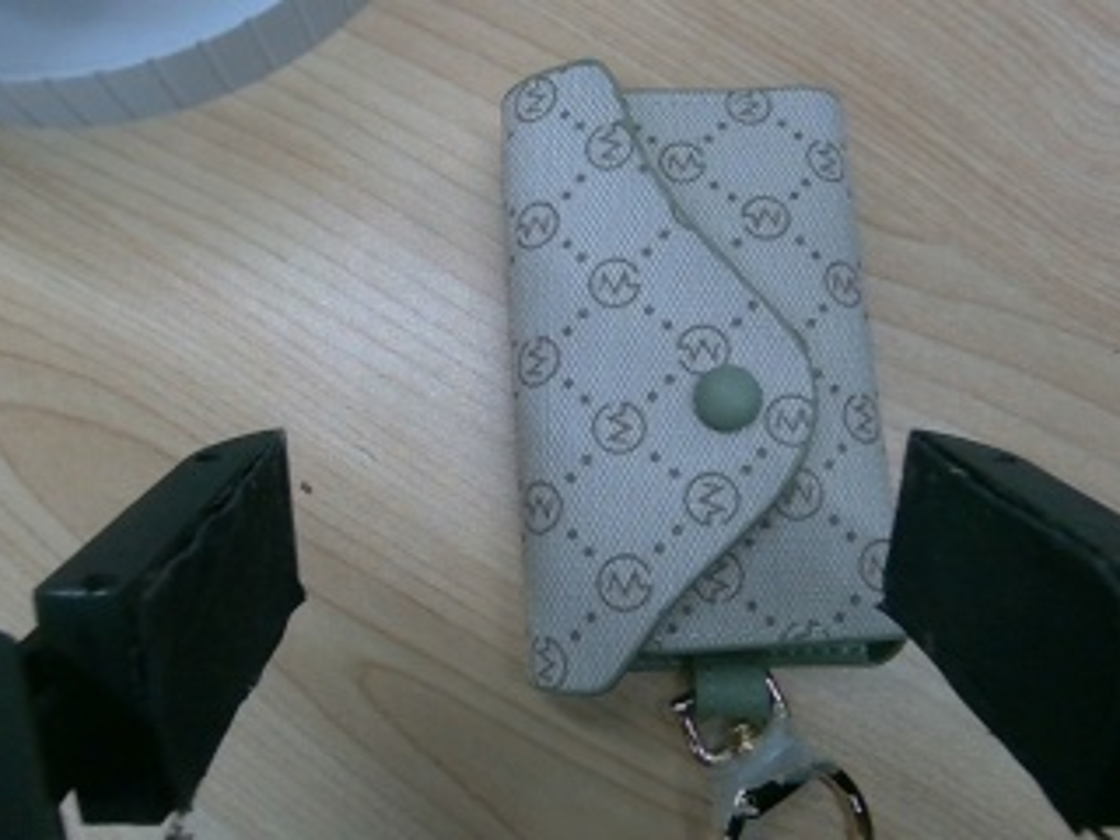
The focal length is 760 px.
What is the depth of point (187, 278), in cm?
15.2
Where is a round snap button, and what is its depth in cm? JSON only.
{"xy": [726, 393], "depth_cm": 12.0}
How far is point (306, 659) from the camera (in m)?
0.138
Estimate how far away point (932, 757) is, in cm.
13.4
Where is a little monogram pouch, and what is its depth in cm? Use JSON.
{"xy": [705, 481], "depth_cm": 11.9}
